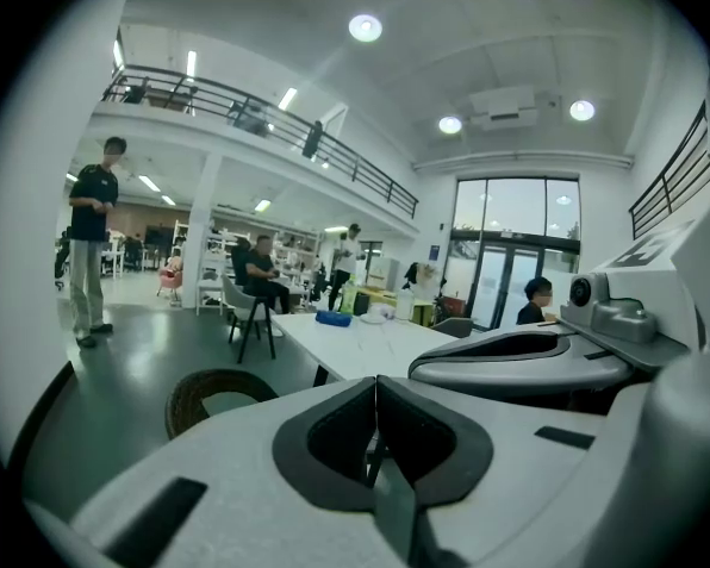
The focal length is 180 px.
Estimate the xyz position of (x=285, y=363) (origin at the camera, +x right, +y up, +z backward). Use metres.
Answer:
(-0.689, -0.775, -1.627)

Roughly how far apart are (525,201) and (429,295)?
3832 millimetres

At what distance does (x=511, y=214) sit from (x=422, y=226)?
268.4cm

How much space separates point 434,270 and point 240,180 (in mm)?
5359

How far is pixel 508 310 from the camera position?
3.65 m

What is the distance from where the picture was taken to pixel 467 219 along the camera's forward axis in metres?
4.56

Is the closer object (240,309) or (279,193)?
(240,309)

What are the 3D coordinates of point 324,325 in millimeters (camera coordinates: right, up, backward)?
(-128, -174, -738)

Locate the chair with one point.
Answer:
(210,393)

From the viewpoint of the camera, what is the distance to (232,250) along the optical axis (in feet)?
6.95

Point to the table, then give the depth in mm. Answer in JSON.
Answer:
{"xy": [366, 339], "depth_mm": 654}

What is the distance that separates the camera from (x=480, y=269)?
4255 mm

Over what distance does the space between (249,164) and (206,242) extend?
1403mm

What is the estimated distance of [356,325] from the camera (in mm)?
808

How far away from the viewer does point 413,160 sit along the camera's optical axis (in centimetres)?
496.2

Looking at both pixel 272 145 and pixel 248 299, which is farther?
pixel 272 145

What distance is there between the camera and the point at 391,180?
4.54 m

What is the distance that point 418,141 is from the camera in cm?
449.2

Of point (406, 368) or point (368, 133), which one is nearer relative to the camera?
point (406, 368)
